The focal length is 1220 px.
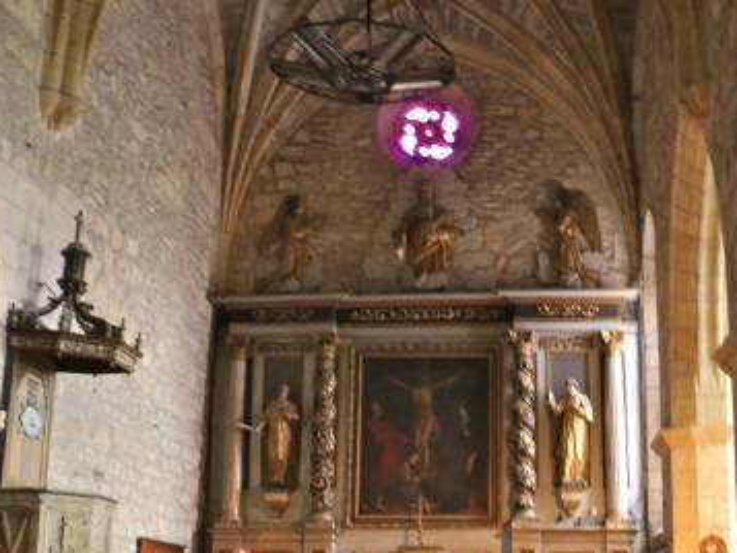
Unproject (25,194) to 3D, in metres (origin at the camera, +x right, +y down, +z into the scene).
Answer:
(-2.86, -0.68, 10.59)

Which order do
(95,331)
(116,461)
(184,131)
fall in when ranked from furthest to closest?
(184,131)
(116,461)
(95,331)

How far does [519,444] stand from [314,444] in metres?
2.77

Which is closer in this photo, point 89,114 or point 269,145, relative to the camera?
point 89,114

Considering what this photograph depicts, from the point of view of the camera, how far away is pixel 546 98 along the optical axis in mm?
17564

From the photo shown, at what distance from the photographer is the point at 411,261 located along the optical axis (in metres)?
17.3

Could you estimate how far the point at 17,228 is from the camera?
1037 centimetres

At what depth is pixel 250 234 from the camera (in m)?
17.8

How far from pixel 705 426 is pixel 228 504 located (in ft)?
22.5

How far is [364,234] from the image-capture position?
1768 centimetres

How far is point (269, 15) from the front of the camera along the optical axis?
17.0m

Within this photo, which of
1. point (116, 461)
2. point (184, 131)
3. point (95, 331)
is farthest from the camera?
point (184, 131)

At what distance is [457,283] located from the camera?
679 inches

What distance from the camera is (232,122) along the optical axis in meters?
17.2

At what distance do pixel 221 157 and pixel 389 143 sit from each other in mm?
2451

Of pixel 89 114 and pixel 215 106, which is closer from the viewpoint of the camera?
pixel 89 114

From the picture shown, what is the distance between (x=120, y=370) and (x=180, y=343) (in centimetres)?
505

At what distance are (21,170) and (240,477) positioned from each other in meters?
7.12

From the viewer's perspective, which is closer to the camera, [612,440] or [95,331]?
[95,331]

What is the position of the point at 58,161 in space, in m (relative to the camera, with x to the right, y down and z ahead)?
(-2.77, -1.03, 11.33)

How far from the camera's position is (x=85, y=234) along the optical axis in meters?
11.8

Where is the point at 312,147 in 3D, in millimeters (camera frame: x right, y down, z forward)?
(-803, -1889, 18074)

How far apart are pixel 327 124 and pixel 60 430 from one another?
8.12 m
